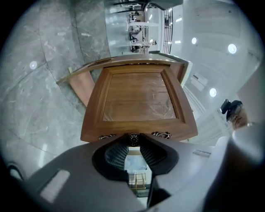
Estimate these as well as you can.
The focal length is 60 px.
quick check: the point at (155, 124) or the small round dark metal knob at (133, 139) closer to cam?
The small round dark metal knob at (133, 139)

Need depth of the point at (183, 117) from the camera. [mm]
About 128 mm

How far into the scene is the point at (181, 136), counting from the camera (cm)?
About 11.4 cm

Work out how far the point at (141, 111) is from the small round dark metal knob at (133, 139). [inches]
About 2.5 in

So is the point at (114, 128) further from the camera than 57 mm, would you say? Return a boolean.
True

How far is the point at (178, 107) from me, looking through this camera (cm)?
About 13.8 cm

